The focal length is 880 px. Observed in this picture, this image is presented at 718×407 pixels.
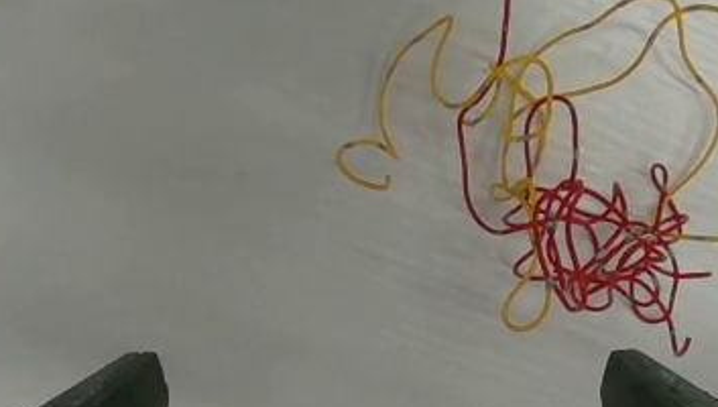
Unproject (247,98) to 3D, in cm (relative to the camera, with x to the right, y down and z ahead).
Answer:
(-3.4, -3.2, 27.7)

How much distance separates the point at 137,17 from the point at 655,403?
0.691ft

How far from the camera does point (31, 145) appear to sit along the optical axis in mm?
279

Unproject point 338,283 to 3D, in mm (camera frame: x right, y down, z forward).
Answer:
(-6, 26, 279)

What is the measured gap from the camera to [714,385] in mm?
279

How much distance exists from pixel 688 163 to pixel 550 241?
1.98 inches

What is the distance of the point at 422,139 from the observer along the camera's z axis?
0.276 metres

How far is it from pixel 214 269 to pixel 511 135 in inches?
4.04

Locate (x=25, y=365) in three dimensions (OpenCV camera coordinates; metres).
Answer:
(-0.107, 0.052, 0.282)

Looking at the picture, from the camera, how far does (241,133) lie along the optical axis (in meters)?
0.277

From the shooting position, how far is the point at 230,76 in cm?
27.7

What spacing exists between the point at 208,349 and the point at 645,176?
0.490 ft

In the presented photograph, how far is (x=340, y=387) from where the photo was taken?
28.0 cm

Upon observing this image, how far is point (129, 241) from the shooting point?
280 mm

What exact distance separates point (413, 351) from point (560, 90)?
0.309ft

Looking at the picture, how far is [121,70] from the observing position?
0.277 meters

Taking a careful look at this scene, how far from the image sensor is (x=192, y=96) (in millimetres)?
277

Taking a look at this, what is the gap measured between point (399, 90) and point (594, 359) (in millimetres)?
106
